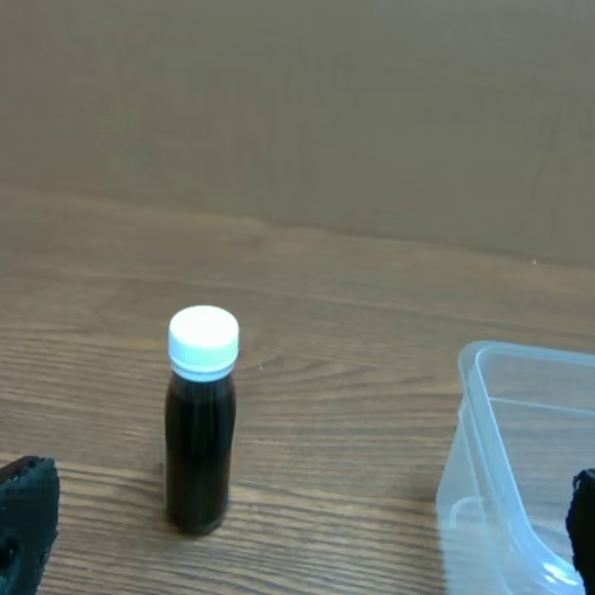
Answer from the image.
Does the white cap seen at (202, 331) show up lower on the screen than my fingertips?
No.
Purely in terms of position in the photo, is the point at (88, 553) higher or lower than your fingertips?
The point at (88, 553) is lower in the photo.
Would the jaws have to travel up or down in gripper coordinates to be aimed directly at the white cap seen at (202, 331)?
You'd move down.
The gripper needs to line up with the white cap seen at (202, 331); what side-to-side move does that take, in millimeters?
46 mm left, approximately.
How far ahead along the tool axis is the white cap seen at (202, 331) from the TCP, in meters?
0.126 m or so.
